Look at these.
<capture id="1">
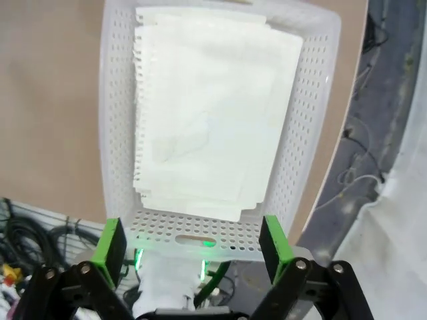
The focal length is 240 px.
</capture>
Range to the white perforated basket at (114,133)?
0.244m

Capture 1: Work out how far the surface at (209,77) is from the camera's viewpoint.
0.267m

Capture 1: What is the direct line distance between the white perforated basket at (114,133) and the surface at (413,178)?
1.430m

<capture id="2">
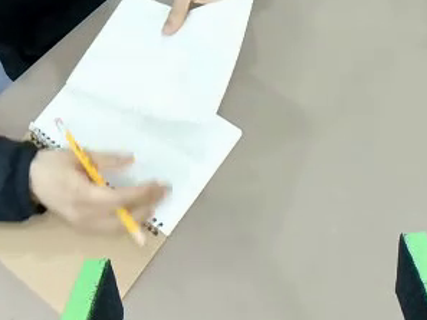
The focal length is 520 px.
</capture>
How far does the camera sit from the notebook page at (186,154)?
0.570m

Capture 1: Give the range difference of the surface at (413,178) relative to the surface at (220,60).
0.752m

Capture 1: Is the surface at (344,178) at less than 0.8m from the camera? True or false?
false

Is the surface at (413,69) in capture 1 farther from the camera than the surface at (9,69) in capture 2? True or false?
true

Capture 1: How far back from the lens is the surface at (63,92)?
0.272m

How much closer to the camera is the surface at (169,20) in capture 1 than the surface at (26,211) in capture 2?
0.305m

